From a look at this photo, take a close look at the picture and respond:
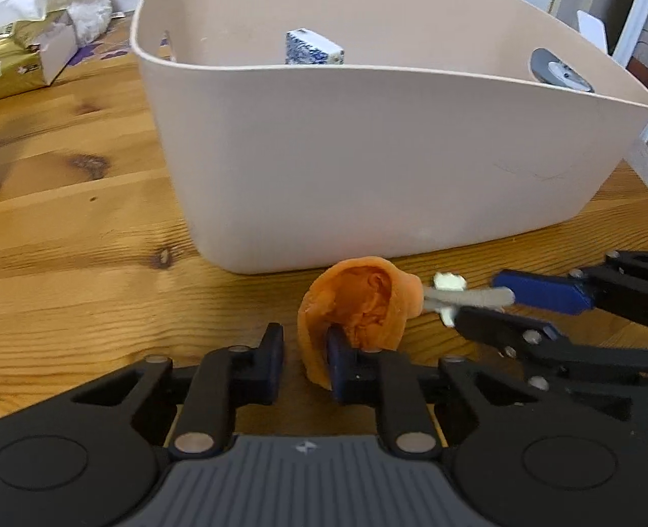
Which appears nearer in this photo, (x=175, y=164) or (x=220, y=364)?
(x=220, y=364)

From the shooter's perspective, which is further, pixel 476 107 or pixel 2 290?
pixel 2 290

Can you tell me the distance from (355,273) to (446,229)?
58mm

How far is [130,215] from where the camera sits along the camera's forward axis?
0.658ft

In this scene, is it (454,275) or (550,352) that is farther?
(454,275)

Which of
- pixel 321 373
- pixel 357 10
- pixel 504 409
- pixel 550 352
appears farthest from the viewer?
pixel 357 10

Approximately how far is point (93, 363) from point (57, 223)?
100 mm

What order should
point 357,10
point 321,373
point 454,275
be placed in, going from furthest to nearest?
point 357,10, point 454,275, point 321,373

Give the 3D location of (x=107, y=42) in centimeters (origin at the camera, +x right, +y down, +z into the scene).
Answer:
(-26.5, -26.8, 34.8)

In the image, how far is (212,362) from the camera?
0.306 ft

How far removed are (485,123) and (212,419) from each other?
0.12m

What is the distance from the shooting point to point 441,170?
0.13m

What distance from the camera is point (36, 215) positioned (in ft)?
0.63

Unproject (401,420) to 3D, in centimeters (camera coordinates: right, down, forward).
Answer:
(1.5, 3.1, 6.9)

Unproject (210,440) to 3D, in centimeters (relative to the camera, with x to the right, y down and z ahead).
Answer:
(-2.0, 3.3, 6.2)

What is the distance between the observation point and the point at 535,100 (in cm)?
11.0

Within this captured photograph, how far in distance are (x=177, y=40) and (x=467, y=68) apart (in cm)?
25.9

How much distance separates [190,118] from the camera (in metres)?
0.10

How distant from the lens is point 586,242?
0.23 meters

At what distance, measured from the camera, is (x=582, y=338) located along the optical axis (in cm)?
18.5

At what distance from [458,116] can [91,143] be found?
256mm

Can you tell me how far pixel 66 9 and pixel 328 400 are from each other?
482 mm

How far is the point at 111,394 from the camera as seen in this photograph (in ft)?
0.26
